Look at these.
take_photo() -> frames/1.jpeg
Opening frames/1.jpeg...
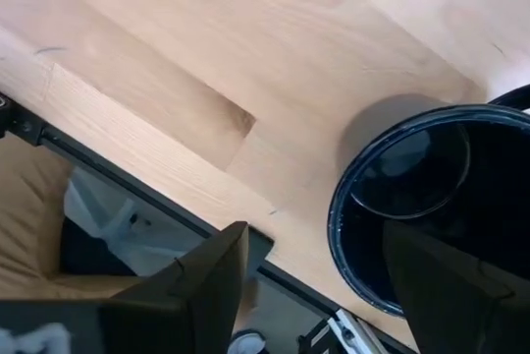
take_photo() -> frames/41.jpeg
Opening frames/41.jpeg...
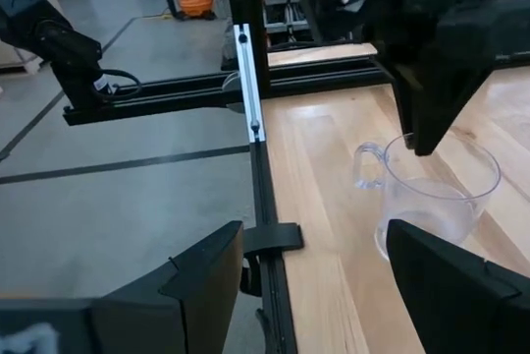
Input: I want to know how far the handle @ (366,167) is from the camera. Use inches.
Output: Roughly 13.5 inches
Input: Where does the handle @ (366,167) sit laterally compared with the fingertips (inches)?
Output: 3.1 inches to the right
